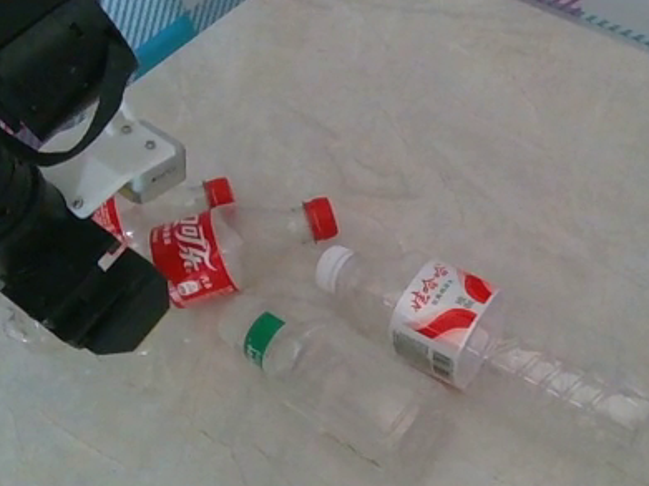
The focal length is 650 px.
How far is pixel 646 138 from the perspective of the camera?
0.496m

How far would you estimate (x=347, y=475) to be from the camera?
39.5 centimetres

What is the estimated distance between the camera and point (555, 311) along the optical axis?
1.404 ft

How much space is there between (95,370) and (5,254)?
0.169 m

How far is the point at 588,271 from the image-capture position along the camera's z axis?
0.440m

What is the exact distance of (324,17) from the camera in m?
0.670

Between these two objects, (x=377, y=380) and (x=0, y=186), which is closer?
(x=0, y=186)

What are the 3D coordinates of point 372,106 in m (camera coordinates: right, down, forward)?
(0.043, -0.118, 0.581)

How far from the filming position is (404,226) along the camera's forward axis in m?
0.497

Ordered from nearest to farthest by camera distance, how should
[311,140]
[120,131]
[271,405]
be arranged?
[120,131]
[271,405]
[311,140]

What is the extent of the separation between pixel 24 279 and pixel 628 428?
1.104 ft

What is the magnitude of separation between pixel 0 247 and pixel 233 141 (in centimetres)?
28.6

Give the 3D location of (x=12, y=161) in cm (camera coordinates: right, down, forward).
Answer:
(-14.5, -3.7, 32.0)

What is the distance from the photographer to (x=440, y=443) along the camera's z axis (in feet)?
1.288

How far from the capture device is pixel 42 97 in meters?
0.295

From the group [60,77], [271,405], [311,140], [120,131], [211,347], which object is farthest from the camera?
[311,140]

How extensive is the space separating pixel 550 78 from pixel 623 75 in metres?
0.060

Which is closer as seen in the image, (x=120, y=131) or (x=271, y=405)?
(x=120, y=131)

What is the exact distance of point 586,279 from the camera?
0.436m

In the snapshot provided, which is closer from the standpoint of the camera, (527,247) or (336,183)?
(527,247)

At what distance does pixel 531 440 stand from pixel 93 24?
322 millimetres

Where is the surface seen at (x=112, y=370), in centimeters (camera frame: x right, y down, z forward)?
(-15.3, 9.3, 48.0)

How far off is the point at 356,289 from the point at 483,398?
0.356 ft
